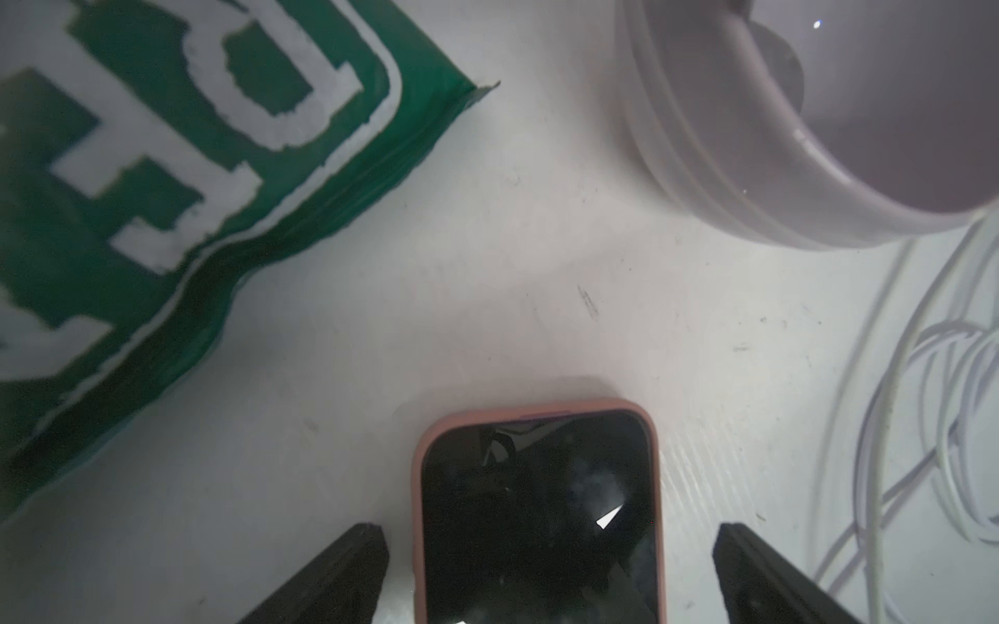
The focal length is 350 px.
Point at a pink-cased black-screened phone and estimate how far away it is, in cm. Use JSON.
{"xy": [537, 485], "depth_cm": 10.0}
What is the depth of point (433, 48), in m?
0.09
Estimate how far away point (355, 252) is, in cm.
9.6
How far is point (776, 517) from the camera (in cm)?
13.8
